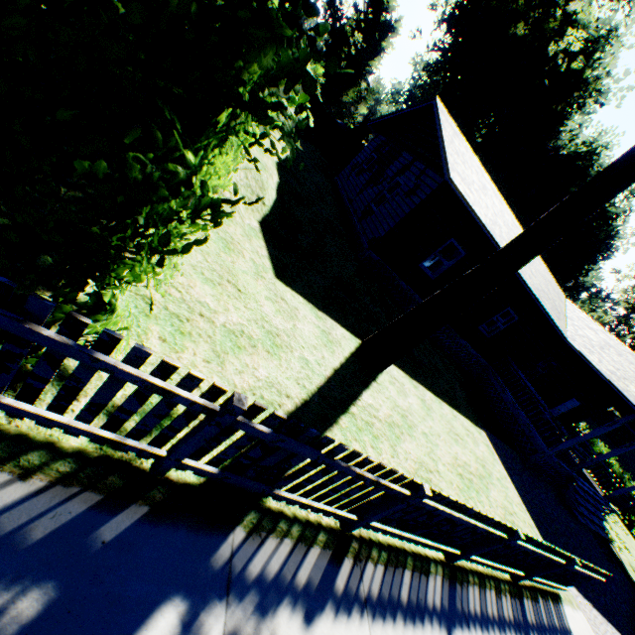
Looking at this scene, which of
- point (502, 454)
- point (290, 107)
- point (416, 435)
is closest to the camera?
point (290, 107)

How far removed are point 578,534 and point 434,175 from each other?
15126 millimetres

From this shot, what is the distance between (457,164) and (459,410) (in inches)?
344

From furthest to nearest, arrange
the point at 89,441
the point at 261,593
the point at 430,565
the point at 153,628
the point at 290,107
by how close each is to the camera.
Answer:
the point at 430,565, the point at 261,593, the point at 89,441, the point at 153,628, the point at 290,107

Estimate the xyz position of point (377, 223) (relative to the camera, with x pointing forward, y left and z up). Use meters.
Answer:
(12.74, -2.41, 3.76)

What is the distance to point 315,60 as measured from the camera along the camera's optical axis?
58.2 inches

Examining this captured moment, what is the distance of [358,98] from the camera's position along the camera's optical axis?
6644cm

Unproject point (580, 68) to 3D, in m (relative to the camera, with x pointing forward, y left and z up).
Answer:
(31.41, -26.06, 24.59)

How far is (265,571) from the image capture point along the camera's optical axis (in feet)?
9.65

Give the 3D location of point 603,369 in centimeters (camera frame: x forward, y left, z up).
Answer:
(1302, -1173, -214)

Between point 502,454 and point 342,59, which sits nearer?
point 502,454

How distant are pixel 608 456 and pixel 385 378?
499 inches

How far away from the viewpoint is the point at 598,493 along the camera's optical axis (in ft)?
55.9

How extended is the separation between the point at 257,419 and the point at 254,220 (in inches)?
231

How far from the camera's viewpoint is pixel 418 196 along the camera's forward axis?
37.8 feet

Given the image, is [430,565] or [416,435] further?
[416,435]

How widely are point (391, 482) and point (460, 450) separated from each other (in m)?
6.58

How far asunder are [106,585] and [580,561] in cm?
809

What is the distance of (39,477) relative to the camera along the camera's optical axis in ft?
7.30

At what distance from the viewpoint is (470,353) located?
16422 millimetres

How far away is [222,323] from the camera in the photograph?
486cm

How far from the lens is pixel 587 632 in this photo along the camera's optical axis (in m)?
7.23

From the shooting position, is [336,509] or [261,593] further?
[336,509]
